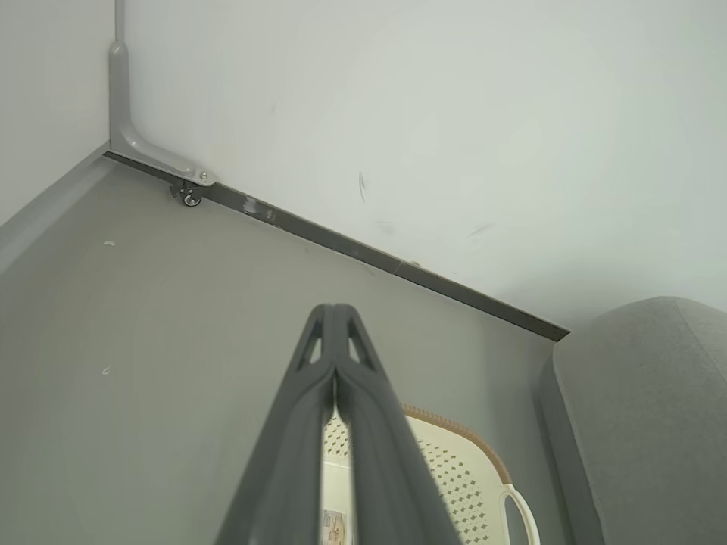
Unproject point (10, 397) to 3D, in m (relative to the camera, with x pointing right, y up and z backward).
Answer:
(-0.448, -0.158, -0.415)

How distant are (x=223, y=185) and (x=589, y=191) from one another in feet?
2.486

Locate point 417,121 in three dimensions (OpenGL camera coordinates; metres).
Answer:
(0.098, 0.277, -0.688)

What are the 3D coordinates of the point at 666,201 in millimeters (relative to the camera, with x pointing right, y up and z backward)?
(584, 137, -727)

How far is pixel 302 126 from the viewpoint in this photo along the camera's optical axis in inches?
28.05

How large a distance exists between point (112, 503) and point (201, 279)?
0.377 metres

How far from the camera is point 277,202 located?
82.9 centimetres

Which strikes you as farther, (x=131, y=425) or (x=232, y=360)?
(x=232, y=360)

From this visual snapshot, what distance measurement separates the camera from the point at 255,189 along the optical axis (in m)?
0.813

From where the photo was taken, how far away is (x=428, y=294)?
920 millimetres

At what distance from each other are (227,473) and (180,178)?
23.42 inches

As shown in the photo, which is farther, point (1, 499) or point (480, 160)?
point (480, 160)

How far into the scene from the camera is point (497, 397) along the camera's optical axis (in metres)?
0.789

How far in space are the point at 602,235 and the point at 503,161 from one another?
0.925ft

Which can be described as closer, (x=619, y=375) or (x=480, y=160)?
(x=619, y=375)

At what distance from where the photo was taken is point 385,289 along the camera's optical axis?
867 millimetres

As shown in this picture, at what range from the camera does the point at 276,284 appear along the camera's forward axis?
73.7 centimetres

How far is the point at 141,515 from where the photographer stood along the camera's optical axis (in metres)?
0.397

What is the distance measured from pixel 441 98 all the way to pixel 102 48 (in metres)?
0.588

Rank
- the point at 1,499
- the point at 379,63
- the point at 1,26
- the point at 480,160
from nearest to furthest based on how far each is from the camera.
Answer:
the point at 1,499, the point at 1,26, the point at 379,63, the point at 480,160

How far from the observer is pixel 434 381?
29.28 inches

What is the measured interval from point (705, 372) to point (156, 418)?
2.538 feet

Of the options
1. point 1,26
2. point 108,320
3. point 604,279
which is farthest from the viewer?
point 604,279
